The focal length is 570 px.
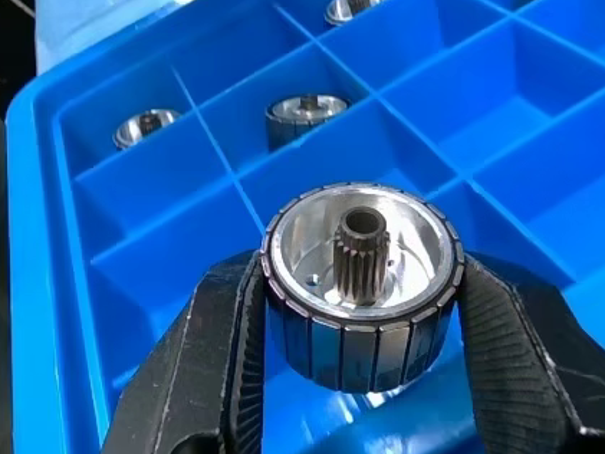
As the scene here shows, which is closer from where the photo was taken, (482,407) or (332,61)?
(482,407)

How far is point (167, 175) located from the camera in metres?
0.211

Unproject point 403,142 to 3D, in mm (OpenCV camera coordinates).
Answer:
(32, -26, 179)

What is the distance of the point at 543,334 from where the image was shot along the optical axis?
0.070 meters

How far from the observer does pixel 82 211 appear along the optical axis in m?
0.192

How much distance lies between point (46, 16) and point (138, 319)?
1.306ft

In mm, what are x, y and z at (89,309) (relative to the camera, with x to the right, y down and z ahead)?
(-58, 23, 155)

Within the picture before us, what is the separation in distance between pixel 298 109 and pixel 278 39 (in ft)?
0.207

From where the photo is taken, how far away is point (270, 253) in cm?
9.6

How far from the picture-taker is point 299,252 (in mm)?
97

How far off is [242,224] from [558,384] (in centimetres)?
12.6

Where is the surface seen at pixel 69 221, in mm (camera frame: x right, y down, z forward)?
(-77, -2, 185)

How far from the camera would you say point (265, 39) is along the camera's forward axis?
246 mm

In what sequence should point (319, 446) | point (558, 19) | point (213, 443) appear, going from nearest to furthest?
point (213, 443) < point (319, 446) < point (558, 19)

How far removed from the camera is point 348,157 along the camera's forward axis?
0.184 meters

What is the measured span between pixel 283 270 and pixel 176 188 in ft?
0.426

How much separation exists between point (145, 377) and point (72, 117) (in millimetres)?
195

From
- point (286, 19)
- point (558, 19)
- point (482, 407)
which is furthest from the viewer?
point (286, 19)

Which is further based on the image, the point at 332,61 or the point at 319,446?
the point at 332,61

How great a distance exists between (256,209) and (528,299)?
0.112 metres

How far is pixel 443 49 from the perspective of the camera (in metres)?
0.225

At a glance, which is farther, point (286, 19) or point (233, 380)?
point (286, 19)

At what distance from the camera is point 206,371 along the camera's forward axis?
2.61 inches
